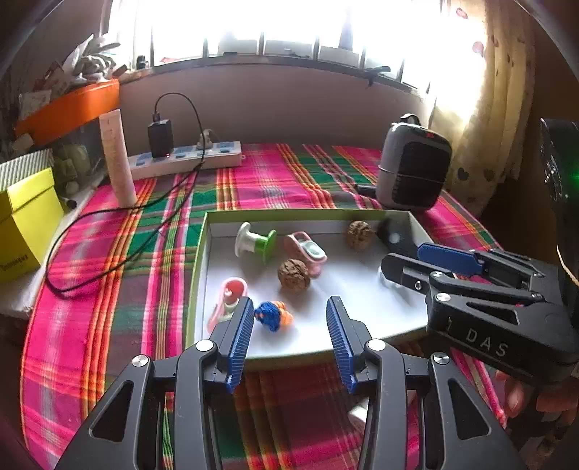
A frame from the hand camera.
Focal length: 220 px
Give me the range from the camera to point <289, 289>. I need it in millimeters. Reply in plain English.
Measured from the camera, point <289, 289> is 186 millimeters away.
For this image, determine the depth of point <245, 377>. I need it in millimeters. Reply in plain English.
Point <245, 377> lies at roughly 138 millimeters from the camera.
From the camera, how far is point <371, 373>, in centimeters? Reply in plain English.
In this image, the depth of point <371, 373> is roughly 6.6 centimeters.
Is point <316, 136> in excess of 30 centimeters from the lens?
Yes
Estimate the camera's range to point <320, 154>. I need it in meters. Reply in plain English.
Point <320, 154> is at a depth of 0.459 meters.
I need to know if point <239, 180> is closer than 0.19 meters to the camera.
No
